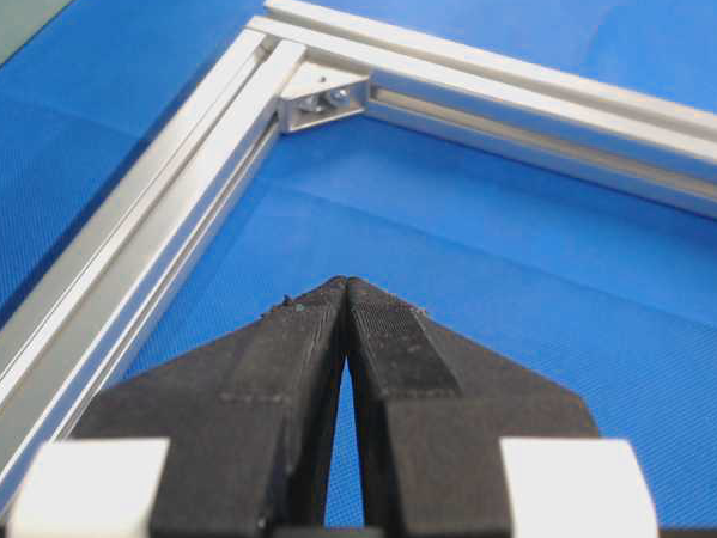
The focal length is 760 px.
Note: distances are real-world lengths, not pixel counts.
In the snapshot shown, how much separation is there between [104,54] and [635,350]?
0.259m

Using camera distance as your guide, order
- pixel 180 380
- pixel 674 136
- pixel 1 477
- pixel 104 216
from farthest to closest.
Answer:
pixel 674 136, pixel 104 216, pixel 1 477, pixel 180 380

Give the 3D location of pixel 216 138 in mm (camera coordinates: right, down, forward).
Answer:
(-54, -50, 289)

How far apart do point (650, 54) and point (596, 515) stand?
0.359m

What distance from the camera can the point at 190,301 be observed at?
263 mm

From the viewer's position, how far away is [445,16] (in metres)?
0.384

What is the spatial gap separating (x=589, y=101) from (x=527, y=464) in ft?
0.869

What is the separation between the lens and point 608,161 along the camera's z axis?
0.308 metres

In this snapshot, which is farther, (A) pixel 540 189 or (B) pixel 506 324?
(A) pixel 540 189

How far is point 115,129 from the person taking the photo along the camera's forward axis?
314mm

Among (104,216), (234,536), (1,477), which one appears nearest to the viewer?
(234,536)

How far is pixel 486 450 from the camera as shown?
0.070 m

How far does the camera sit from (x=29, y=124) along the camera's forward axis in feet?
1.024

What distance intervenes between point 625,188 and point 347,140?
11.5cm

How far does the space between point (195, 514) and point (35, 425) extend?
0.553 feet

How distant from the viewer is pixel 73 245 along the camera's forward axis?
25.2 centimetres

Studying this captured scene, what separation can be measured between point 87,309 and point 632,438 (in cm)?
17.7

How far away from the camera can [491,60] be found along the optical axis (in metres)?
0.317

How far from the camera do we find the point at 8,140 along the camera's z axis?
12.03 inches

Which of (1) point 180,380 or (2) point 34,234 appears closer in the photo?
(1) point 180,380

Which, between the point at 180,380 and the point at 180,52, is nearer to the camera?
the point at 180,380

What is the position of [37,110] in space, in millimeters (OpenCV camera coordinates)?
(-136, -67, 318)

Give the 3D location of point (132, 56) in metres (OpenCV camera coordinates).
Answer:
(-0.103, -0.097, 0.345)
